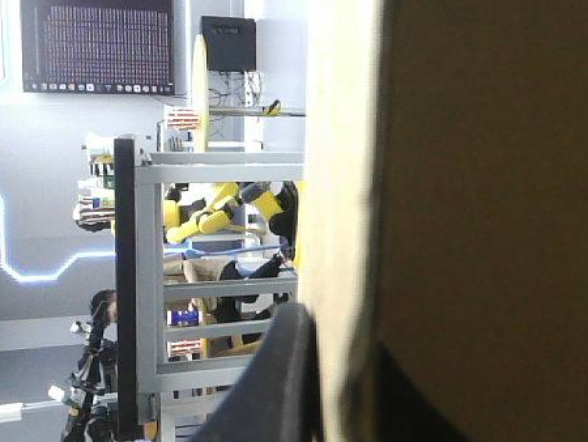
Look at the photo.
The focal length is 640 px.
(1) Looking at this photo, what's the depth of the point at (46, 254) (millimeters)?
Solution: Its depth is about 5356 mm.
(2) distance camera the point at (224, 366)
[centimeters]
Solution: Depth: 185.5 cm.
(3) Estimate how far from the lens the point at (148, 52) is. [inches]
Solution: That's 196.8 in.
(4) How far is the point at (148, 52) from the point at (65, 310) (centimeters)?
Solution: The distance is about 225.6 cm.
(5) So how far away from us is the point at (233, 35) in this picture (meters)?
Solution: Somewhere near 4.927 m.
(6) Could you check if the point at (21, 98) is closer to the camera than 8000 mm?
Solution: Yep.
